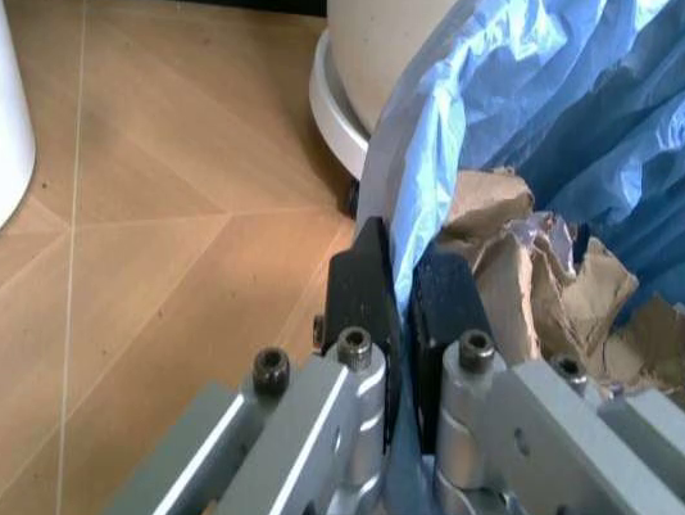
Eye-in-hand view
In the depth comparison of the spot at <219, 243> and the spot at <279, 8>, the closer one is the spot at <219, 243>.
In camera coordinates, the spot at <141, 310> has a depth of 20.1 in.
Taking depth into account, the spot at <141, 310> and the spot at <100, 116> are 10.7 in apart.
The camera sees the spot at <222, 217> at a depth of 23.9 in.
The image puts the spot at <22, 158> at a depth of 20.5 in.
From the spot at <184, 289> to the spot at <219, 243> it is 2.9 in.
